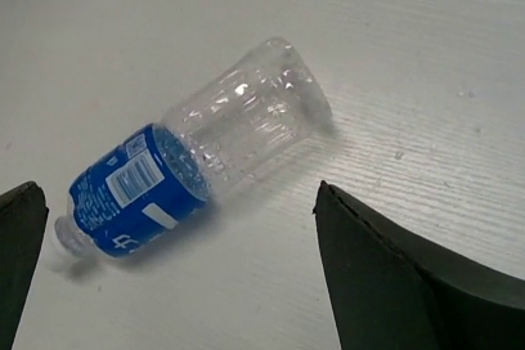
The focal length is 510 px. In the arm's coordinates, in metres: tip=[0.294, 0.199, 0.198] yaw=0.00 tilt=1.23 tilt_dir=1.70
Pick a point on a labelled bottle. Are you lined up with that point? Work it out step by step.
Labelled bottle: pixel (179, 164)
Where the gripper would land, going straight down: (291, 254)
Offset right in the picture ≈ -0.054 m
Offset up in the picture ≈ 0.048 m
Picture right, in the arm's axes = (cos(yaw), sin(yaw)) = (cos(0.00), sin(0.00)) = (1.000, 0.000)
Picture up, in the arm's axes = (-sin(yaw), cos(yaw)) = (0.000, 1.000)
Move = offset right × picture right + offset up × picture up = -0.054 × (1.000, 0.000) + 0.048 × (0.000, 1.000) = (-0.054, 0.048) m
Target = tip + move = (0.294, 0.199) + (-0.054, 0.048) = (0.240, 0.247) m
Length of the move = √((-0.054)² + 0.048²) = 0.072 m
Lined up (within 0.02 m)? 0.072 ≥ 0.02, so no
